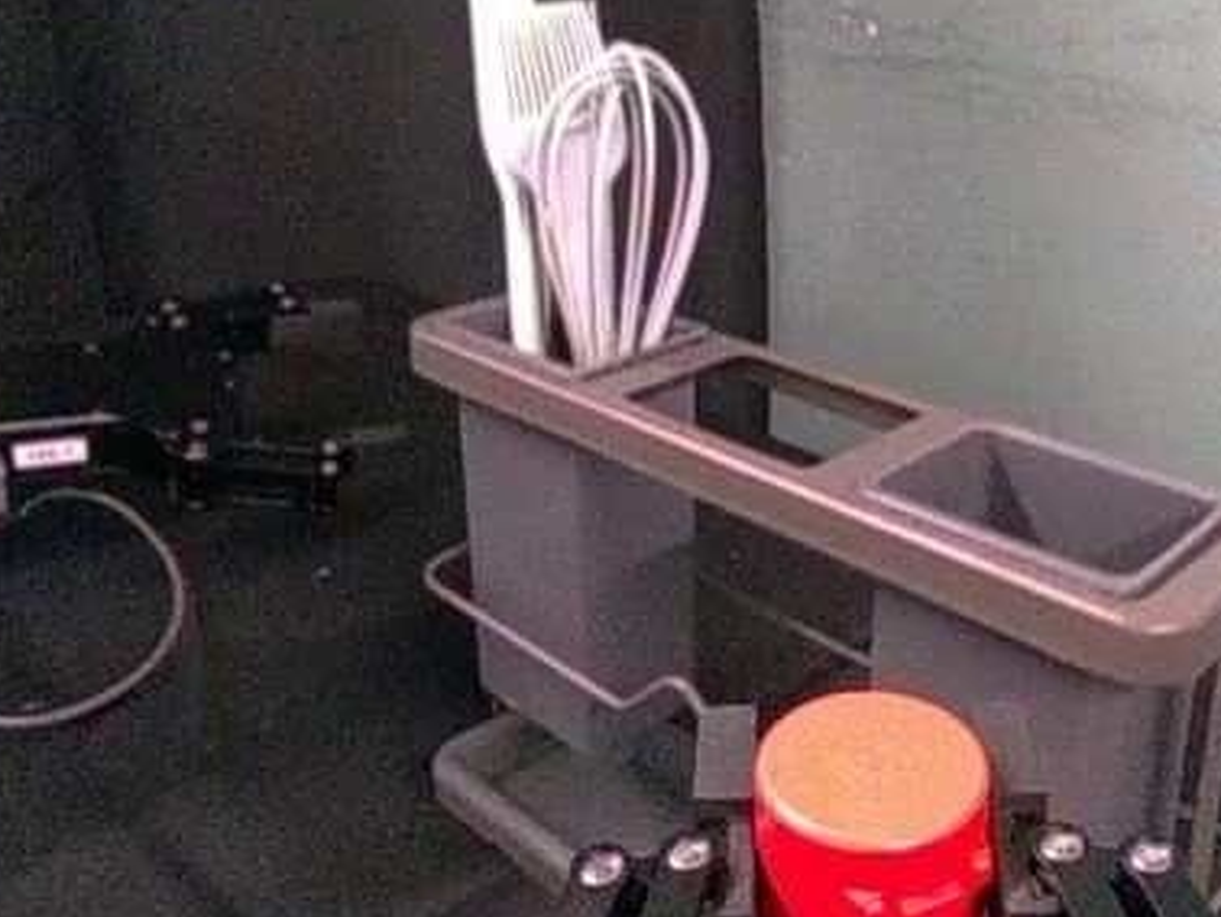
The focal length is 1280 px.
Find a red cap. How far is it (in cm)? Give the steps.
Pixel: (876, 840)
Endpoints: (753, 842), (995, 842)
Span in pixels = 995 - 753 = 242 px
Actual span ≈ 2.5 cm
Distance from the camera = focal length · actual span / span in pixels = 1280 · 2.5 / 242 = 13.2 cm
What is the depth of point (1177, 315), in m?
0.817
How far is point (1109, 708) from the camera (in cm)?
23.7
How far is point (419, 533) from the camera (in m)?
0.574
